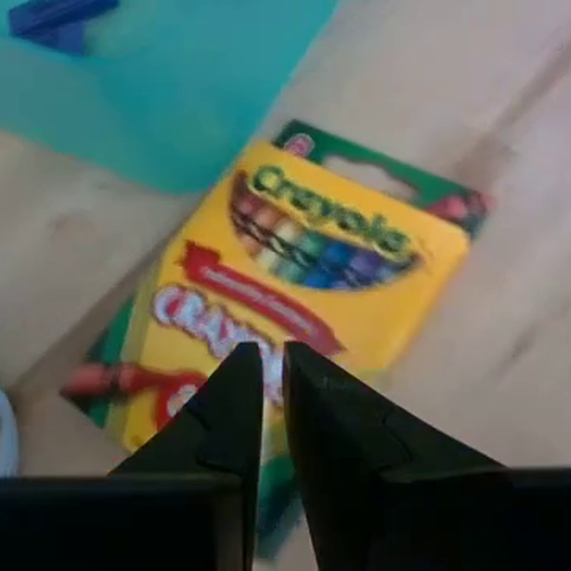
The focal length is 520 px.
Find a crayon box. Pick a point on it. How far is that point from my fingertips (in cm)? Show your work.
Where the fingertips would meet: pixel (280, 370), depth ≈ 10.9 cm
Crayon box: pixel (305, 260), depth ≈ 14.3 cm
Forward = object depth - fingertip depth = 14.3 - 10.9 = 3.4 cm
Right of the fingertips ≈ 1.0 cm
Down from the fingertips ≈ -2.4 cm
Total distance = √(forward² + right² + down²) = √(3.4² + 1.0² + (-2.4)²) = 4.3 cm
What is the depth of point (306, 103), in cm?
17.8
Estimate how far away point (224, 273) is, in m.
0.148
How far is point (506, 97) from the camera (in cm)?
16.2
